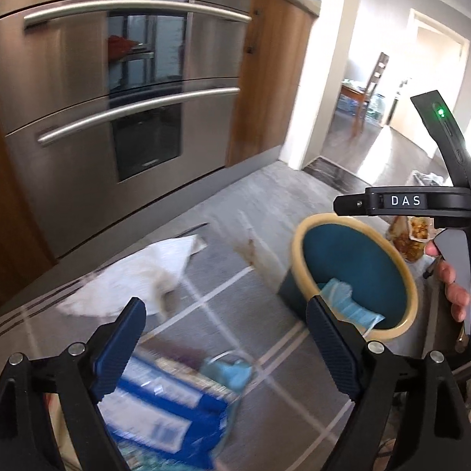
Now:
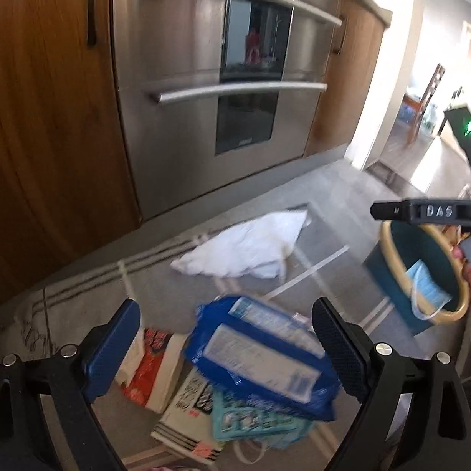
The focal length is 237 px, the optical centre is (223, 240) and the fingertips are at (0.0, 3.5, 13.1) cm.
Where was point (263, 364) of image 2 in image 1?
[123, 411]
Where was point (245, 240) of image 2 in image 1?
[123, 277]
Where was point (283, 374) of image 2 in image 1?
[144, 422]
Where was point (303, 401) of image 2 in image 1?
[172, 450]
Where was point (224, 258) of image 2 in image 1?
[103, 298]
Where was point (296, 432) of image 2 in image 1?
out of view
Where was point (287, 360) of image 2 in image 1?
[148, 408]
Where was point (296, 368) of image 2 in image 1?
[159, 417]
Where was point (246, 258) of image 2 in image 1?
[121, 297]
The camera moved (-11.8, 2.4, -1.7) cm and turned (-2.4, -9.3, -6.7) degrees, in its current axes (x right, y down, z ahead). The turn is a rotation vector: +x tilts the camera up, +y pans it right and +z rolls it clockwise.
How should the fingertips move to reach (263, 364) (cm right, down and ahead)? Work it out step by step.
Match in image 1: (123, 411)
Lens distortion: too large to triangulate
Estimated depth ≈ 19.7 cm
Right of the camera ≈ 3.7 cm
Down from the camera ≈ 11.6 cm
Offset = (right, down, depth) - fingertips = (3.7, 11.6, 19.7) - (0.0, 3.5, 13.1) = (3.7, 8.1, 6.6) cm
Would the fingertips close on that exact spot? no
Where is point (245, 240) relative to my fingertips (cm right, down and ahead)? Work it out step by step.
Match in image 1: (123, 277)
Lens distortion: too large to triangulate
Estimated depth ≈ 32.3 cm
Right of the camera = (x - centre x) * depth / focal length = (245 - 223) * 32.3 / 237 = 3.0 cm
Down from the camera = (y - centre y) * depth / focal length = (240 - 240) * 32.3 / 237 = 0.0 cm
Offset = (right, down, depth) - fingertips = (3.0, 0.0, 32.3) - (0.0, 3.5, 13.1) = (3.0, -3.5, 19.2) cm
Would the fingertips close on that exact spot? no
